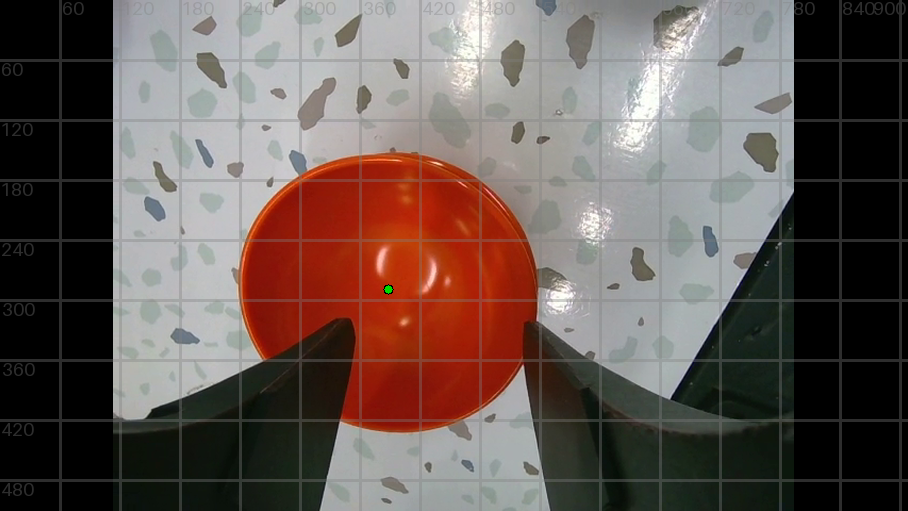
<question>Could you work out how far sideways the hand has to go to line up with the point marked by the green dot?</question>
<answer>Left 2.5cm.</answer>
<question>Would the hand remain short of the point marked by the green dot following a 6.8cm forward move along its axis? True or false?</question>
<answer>False.</answer>
